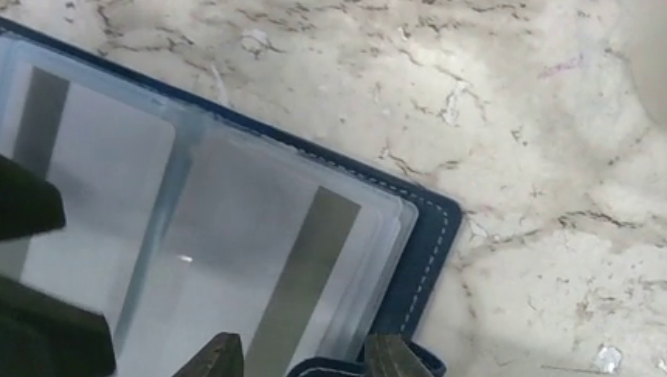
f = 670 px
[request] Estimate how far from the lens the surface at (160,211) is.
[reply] 19.3 centimeters.
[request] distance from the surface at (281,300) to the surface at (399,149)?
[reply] 5.3 centimeters.
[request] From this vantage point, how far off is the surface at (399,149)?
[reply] 18.6 centimeters.
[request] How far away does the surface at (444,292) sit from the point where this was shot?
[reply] 18.5 centimeters.
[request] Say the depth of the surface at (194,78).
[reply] 20.1 centimeters.
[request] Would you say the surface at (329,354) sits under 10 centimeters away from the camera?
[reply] Nope.
